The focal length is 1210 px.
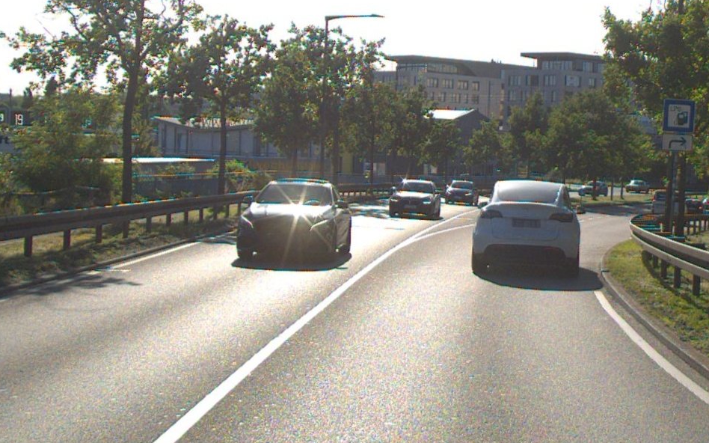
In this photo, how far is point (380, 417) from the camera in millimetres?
8073

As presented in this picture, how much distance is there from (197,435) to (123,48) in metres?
20.4

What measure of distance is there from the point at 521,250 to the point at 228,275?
191 inches

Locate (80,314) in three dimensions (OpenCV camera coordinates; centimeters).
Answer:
(-300, 97, 1376)

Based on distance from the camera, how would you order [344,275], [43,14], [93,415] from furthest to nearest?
[43,14] > [344,275] > [93,415]

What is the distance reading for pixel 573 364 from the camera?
10.5 m

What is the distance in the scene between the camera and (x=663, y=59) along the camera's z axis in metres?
26.2

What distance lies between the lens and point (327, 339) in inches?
468

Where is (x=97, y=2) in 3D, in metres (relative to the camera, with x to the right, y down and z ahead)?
(-5.31, -4.35, 25.75)

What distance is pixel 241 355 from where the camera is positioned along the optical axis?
10776mm

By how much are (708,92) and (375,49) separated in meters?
38.4

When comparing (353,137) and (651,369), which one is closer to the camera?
(651,369)

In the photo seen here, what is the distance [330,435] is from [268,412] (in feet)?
2.68

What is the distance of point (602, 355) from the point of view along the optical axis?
11099mm

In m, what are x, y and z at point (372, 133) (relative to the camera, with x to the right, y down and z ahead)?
(1.18, -5.37, 77.27)

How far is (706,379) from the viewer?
9847 mm

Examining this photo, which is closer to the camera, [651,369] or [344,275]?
[651,369]

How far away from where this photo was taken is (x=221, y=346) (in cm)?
1136

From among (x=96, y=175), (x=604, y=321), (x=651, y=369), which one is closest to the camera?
(x=651, y=369)

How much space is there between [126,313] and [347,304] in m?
2.90

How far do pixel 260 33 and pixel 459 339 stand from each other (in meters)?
29.3

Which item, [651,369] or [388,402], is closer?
[388,402]

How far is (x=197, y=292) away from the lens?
16.4 meters
